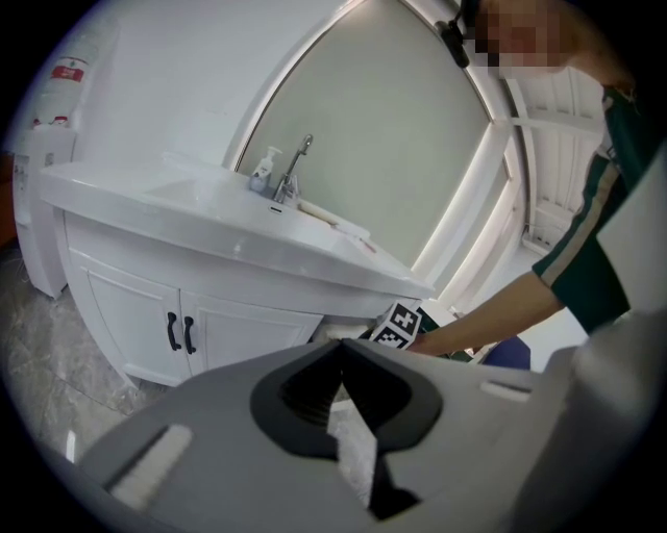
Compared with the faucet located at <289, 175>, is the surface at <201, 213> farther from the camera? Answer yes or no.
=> No
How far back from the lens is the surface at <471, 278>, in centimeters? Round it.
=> 182 cm or so.
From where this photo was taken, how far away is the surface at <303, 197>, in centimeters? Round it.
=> Roughly 77 cm.
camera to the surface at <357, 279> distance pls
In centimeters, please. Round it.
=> 31 cm, roughly.
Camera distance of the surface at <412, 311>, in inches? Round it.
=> About 12 in from the camera.
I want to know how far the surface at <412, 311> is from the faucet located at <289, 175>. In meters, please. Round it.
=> Around 0.59 m.
